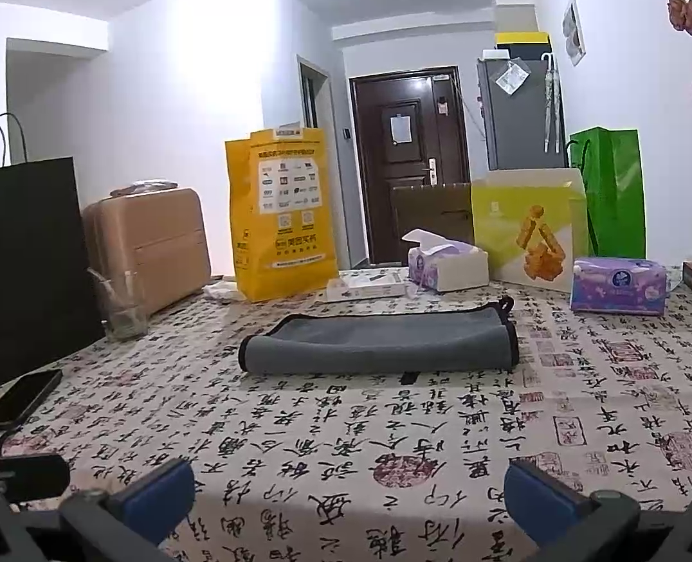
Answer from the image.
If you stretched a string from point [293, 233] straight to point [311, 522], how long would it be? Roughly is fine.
63 centimeters
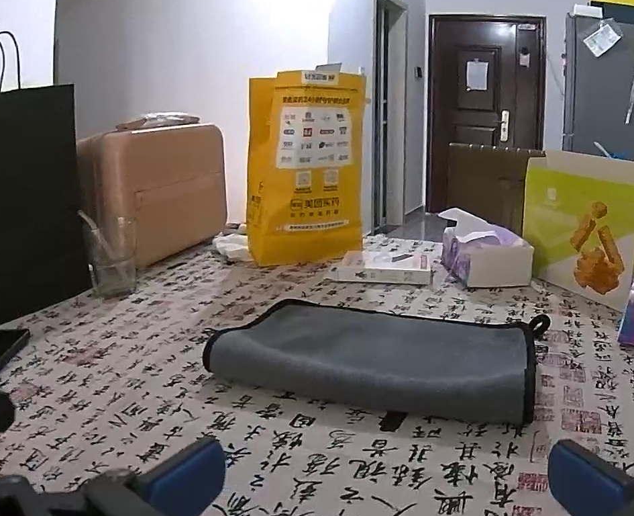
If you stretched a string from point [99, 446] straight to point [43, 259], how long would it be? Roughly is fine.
42 centimeters
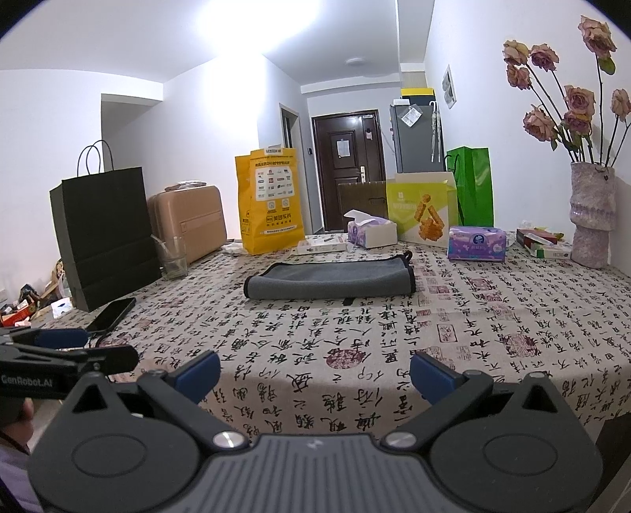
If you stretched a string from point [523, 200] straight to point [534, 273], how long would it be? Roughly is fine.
83 centimeters
